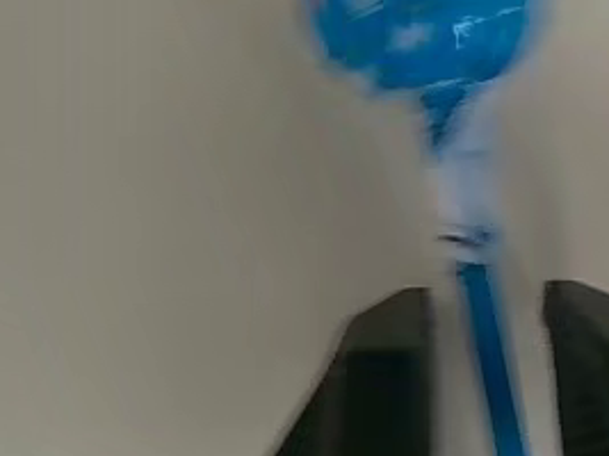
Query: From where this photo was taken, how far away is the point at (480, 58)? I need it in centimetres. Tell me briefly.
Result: Seen from the camera, the point at (480, 58) lies at a depth of 8.8 centimetres.
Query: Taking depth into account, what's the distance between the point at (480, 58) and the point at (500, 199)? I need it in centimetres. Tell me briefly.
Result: The distance from the point at (480, 58) to the point at (500, 199) is 1.9 centimetres.
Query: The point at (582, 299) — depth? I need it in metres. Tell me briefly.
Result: The camera is separated from the point at (582, 299) by 0.085 metres.
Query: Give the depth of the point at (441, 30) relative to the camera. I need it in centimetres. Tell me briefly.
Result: The z-distance from the camera to the point at (441, 30) is 8.6 centimetres.
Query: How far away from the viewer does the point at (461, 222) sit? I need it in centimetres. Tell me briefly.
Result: The range from the camera to the point at (461, 222) is 9.2 centimetres.
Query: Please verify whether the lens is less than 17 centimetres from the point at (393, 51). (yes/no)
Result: yes
